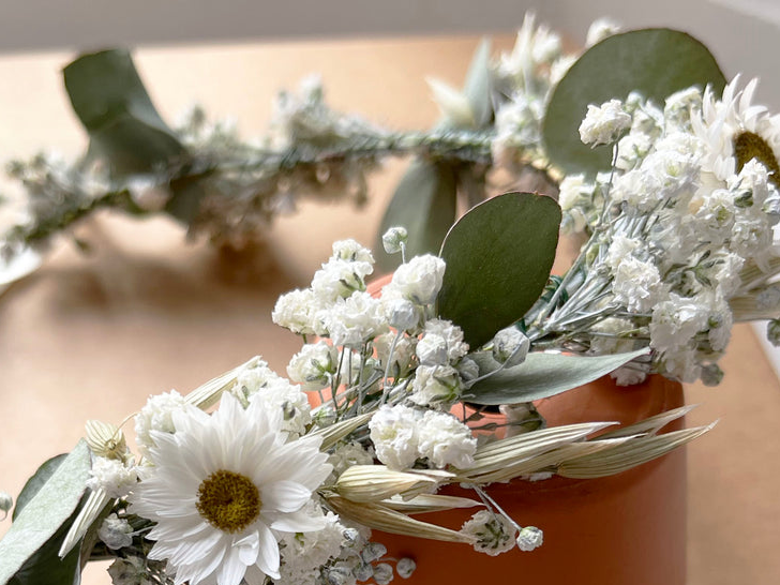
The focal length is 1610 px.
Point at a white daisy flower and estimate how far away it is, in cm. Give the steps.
Location: (228, 493)
Endpoints: (169, 566), (281, 420)
Apparent span = sqrt((281 - 169)^2 + (566 - 420)^2) = 184 px
True span ≈ 2.8 cm
Depth = focal length * true span / apparent span = 1610 * 2.8 / 184 = 24.5 cm
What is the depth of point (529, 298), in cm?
26.8
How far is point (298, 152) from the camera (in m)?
0.427
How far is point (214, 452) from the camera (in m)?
0.243
